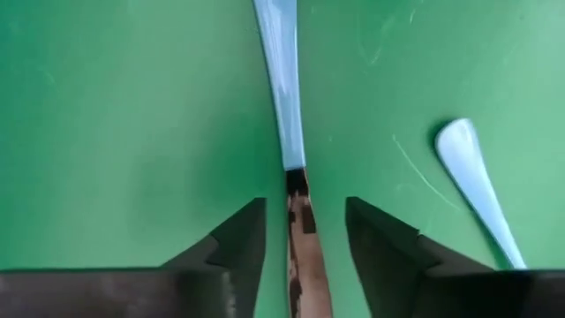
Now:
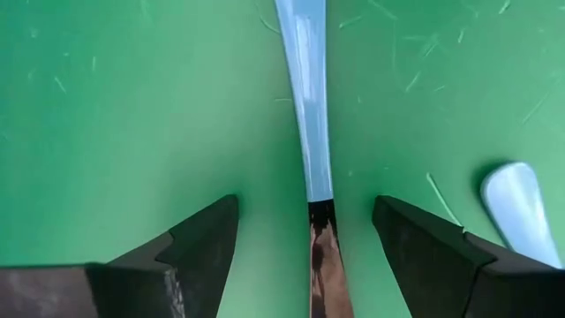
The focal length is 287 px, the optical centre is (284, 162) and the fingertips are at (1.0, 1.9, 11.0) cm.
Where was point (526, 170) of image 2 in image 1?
[467, 126]
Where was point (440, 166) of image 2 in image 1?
[400, 127]
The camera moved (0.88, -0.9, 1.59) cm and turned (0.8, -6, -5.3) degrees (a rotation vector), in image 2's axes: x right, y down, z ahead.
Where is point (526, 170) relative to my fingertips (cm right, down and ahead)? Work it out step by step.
In image 1: (467, 126)
Lens distortion: small
With the camera's turn undone = (467, 126) rotated by (-0.8, 6, 5.3) degrees = (515, 147)
Shift in y = 147 − 170 = -23 px
Pixels from centre = 147 − 162 = -15 px
Depth = (focal length × move down − pixels from centre × move ahead) ÷ shift = (287 × (-0.9) − (-15) × 1.59) ÷ (-23) = (-258.3 − (-23.85)) ÷ (-23) = -234.45 ÷ (-23) = 10.2 cm
Right of the camera = (x − centre x) × depth ÷ focal length = (526 − 284) × 10.2 ÷ 287 = 8.6 cm
Down from the camera = (y − centre y) × depth ÷ focal length = (170 − 162) × 10.2 ÷ 287 = 0.3 cm
From the fingertips = (right, down, depth) − fingertips = (8.6, 0.3, 10.2) − (1.0, 1.9, 11.0) = (7.6, -1.6, -0.8) cm
If I closed now, would that point be between the fingertips? no
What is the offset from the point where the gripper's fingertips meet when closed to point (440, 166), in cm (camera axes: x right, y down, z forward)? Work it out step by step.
In image 1: (400, 127)
Lens distortion: small
With the camera's turn undone = (400, 127) rotated by (-0.8, 6, 5.3) degrees = (439, 142)
Shift in y = 142 − 166 = -24 px
Pixels from centre = 142 − 162 = -20 px
Depth = (focal length × move down − pixels from centre × move ahead) ÷ shift = (287 × (-0.9) − (-20) × 1.59) ÷ (-24) = (-258.3 − (-31.8)) ÷ (-24) = -226.5 ÷ (-24) = 9.4 cm
Right of the camera = (x − centre x) × depth ÷ focal length = (440 − 284) × 9.4 ÷ 287 = 5.1 cm
Down from the camera = (y − centre y) × depth ÷ focal length = (166 − 162) × 9.4 ÷ 287 = 0.1 cm
From the fingertips = (right, down, depth) − fingertips = (5.1, 0.1, 9.4) − (1.0, 1.9, 11.0) = (4.1, -1.8, -1.6) cm
If I closed now, would that point be between the fingertips? no
